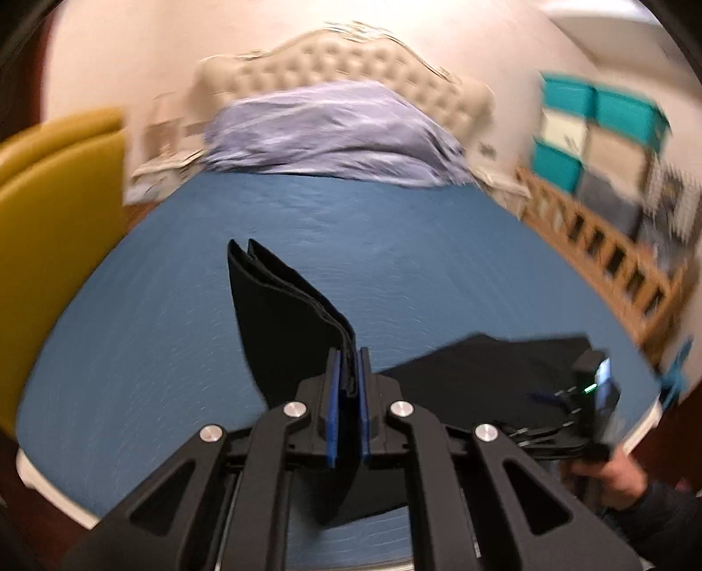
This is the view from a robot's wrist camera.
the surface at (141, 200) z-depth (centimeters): 106.7
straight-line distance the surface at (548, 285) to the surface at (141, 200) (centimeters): 181.2
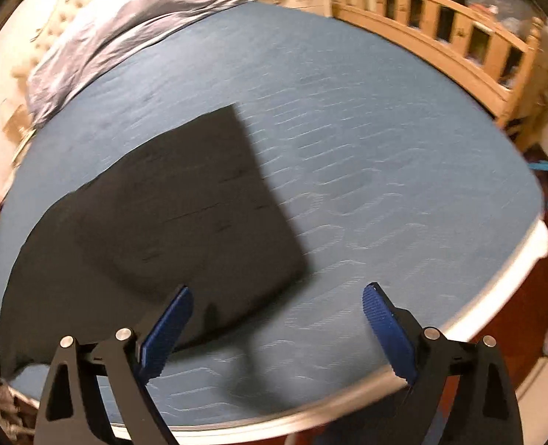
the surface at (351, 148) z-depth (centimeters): 20.1
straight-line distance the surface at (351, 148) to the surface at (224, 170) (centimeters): 12.3
